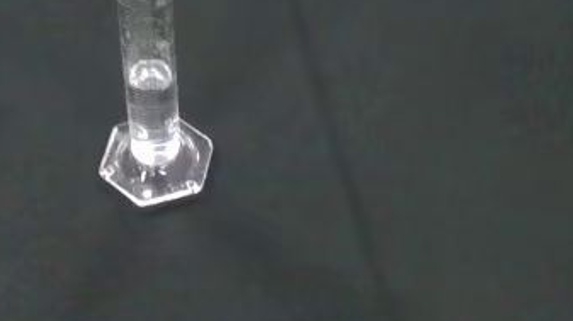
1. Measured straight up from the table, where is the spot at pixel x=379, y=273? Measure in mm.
0 millimeters
